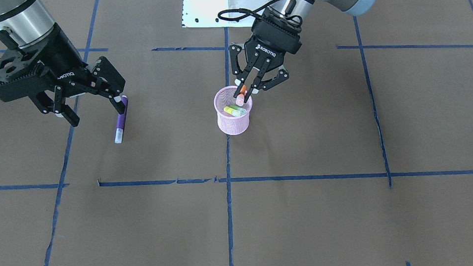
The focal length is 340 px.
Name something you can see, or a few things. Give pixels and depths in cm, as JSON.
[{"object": "yellow highlighter pen", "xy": [236, 113], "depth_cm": 79.2}]
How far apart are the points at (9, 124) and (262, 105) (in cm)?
65.4
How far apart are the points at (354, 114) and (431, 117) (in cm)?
21.3
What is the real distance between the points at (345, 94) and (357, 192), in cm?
28.0
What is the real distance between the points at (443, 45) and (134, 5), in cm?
94.8
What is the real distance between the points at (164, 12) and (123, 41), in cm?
15.7
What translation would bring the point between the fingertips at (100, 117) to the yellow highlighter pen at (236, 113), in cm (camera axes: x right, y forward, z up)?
23.7, 17.5, 2.0
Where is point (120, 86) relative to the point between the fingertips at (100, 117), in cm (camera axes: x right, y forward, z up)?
5.8, -5.6, 4.7
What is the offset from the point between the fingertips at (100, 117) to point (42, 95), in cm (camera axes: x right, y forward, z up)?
-7.5, -4.8, 3.3
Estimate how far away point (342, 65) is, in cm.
99.0
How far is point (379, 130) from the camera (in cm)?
91.3
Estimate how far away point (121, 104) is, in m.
0.592
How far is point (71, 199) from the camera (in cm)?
80.2
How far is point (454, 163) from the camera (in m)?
0.881
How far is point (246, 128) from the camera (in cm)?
88.9
